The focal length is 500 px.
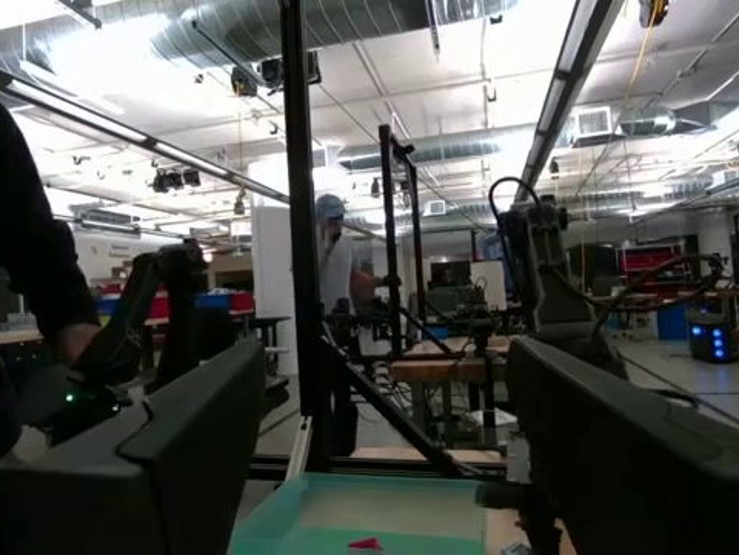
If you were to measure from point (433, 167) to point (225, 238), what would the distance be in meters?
2.518

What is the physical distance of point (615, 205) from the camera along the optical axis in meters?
5.831

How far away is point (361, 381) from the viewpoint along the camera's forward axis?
79.0cm

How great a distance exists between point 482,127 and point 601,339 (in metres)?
5.259

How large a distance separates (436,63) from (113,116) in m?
2.468

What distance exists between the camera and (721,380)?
4578 millimetres

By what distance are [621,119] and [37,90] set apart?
16.069ft

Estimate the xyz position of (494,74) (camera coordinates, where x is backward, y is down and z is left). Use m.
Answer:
(-4.246, -1.708, -1.055)

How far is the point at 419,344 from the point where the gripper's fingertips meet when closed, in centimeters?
230.8

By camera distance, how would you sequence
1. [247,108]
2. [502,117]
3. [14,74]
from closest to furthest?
[14,74]
[247,108]
[502,117]

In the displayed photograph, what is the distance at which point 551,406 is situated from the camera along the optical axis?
9.0 cm

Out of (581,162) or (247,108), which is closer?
(247,108)

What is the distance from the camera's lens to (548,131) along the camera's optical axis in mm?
3745

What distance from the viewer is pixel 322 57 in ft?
12.461

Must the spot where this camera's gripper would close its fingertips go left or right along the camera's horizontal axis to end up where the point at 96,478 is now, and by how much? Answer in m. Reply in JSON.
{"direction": "left", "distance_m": 0.032}

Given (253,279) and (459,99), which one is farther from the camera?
(253,279)

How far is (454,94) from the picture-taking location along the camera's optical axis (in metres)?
4.619

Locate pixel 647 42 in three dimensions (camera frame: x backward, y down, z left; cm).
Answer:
(-383.6, -177.4, -209.7)

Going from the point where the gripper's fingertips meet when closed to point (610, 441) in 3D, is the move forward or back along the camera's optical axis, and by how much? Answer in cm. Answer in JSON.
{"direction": "back", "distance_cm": 3.5}

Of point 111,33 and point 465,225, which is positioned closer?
point 111,33

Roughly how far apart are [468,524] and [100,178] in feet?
19.379

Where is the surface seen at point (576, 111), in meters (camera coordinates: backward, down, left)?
(-4.925, -1.609, -2.009)

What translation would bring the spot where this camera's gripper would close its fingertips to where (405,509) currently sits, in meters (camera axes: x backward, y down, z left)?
(-0.548, 0.286, -0.042)

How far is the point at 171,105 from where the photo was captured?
155.67 inches

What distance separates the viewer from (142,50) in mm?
2940

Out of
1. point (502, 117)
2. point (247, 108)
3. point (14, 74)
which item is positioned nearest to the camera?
point (14, 74)

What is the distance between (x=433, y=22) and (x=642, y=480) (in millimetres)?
3007
